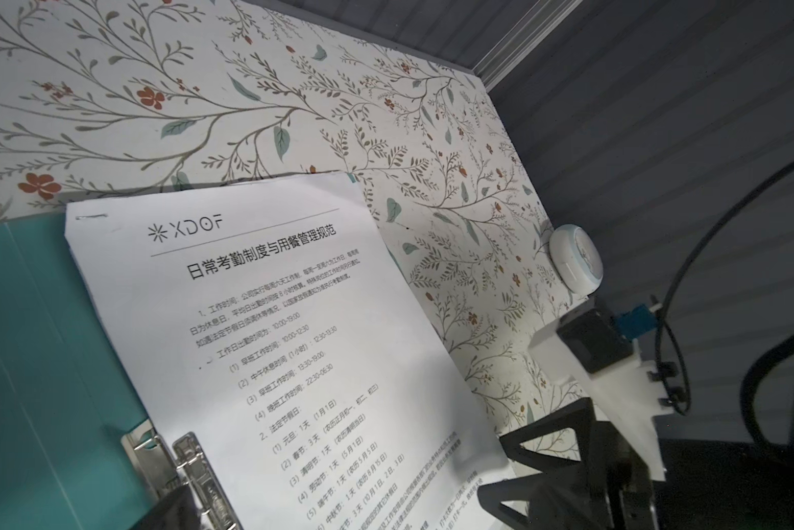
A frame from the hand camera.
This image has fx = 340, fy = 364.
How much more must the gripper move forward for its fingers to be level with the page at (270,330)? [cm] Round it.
13 centimetres
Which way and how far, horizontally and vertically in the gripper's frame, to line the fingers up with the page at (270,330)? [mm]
left by 55 millimetres, then down by 23 millimetres
